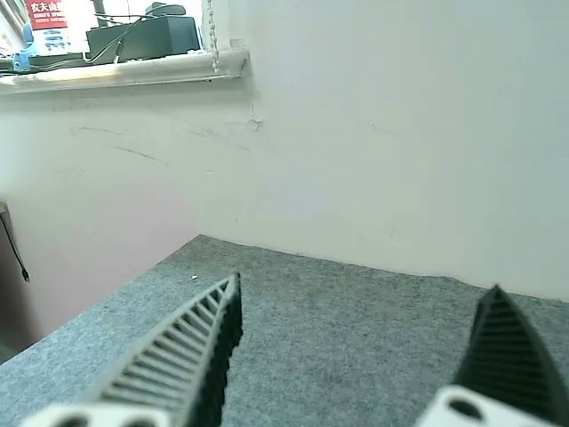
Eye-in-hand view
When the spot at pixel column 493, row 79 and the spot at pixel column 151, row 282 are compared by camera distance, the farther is the spot at pixel column 151, row 282.
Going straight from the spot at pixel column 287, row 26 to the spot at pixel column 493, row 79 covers 231 mm.
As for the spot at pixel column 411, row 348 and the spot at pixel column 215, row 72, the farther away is the spot at pixel column 215, row 72.
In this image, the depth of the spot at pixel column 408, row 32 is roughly 411 mm.
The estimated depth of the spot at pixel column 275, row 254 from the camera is 577 mm.
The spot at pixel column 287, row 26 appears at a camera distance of 469 mm.
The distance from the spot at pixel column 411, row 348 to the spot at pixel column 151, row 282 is 336 mm.
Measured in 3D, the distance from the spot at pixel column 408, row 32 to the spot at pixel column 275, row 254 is 326 mm.
